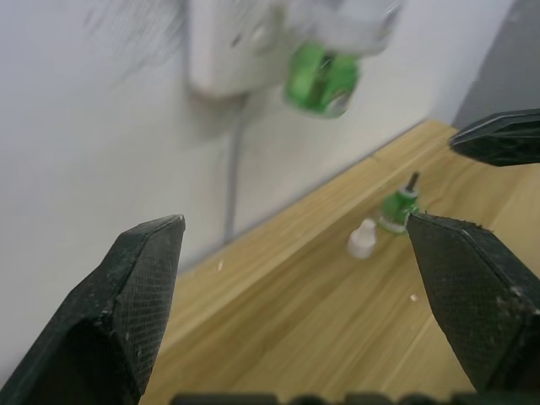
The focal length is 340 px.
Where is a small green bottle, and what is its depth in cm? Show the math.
Position in the image: (323, 76)
Edge pixels: (289, 69), (352, 91)
Apparent size = √((352 - 289)² + (91 - 69)²) = 67 px
Physical size ≈ 4.1 cm
Depth = focal length × physical size / apparent size = 340 × 4.1 / 67 = 20.8 cm
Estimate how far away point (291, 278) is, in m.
0.331
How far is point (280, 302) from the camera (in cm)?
30.9
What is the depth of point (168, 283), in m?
0.089
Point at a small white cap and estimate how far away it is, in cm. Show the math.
Position in the image: (363, 240)
Edge pixels: (356, 257), (369, 219)
Apparent size = √((369 - 356)² + (257 - 219)²) = 40 px
Physical size ≈ 4.4 cm
Depth = focal length × physical size / apparent size = 340 × 4.4 / 40 = 37.4 cm
